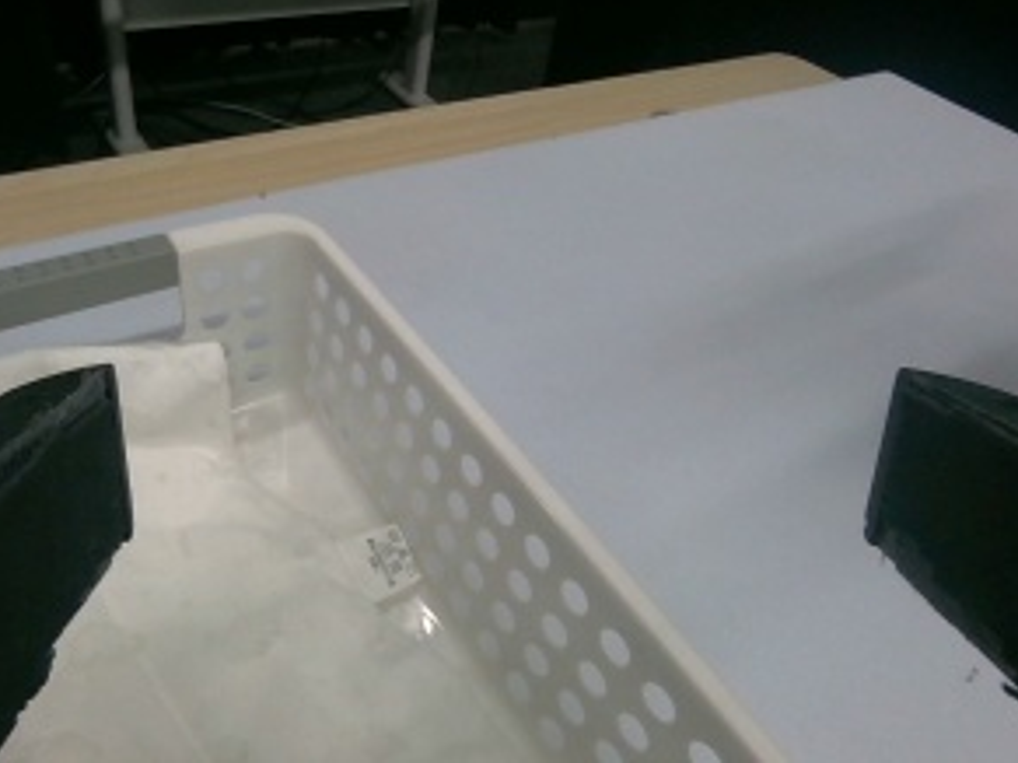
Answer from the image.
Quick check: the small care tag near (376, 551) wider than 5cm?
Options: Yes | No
No
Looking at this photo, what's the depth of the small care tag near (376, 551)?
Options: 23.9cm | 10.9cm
23.9cm
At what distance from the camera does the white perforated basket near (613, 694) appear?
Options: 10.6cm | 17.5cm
17.5cm
